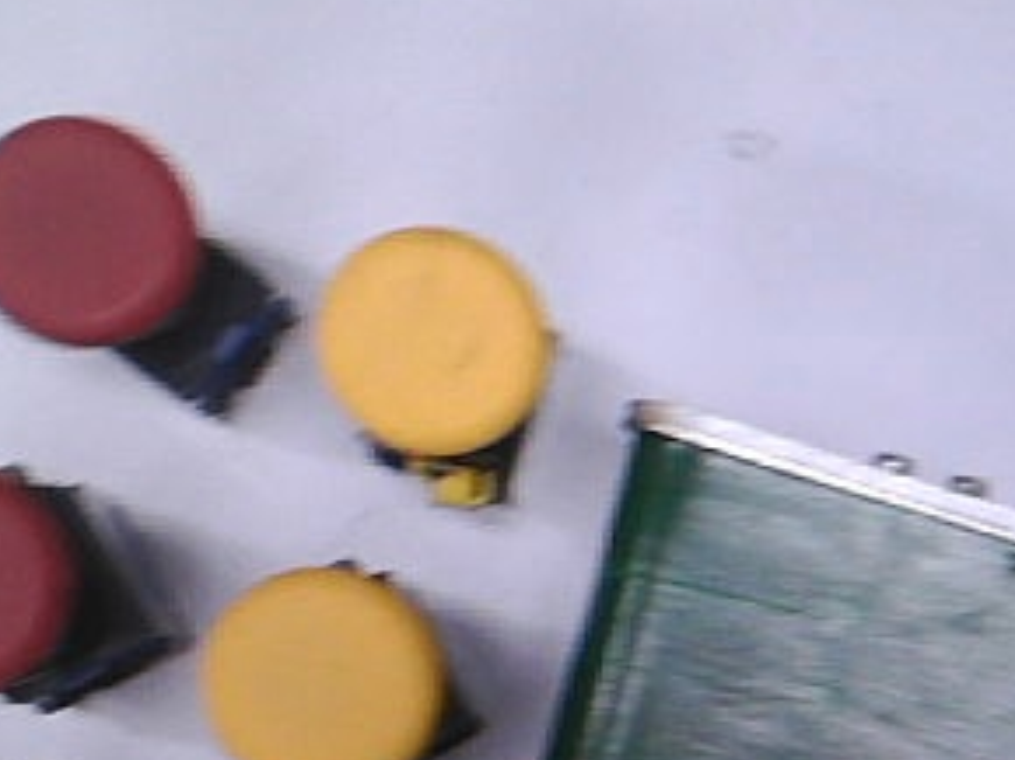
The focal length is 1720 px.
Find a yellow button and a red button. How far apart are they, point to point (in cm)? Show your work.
Yellow button: at (432, 334), depth ≈ 28.1 cm
Red button: at (82, 243), depth ≈ 27.7 cm
Gap in the image plane ≈ 5.6 cm
Depth gap = 28.1 - 27.7 = 0.4 cm
Straight-line distance = √(gap in the image plane² + depth gap²) = √(5.6² + 0.4²) = 5.6 cm
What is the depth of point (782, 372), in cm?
36.0
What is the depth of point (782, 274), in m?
0.361
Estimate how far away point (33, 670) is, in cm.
28.0
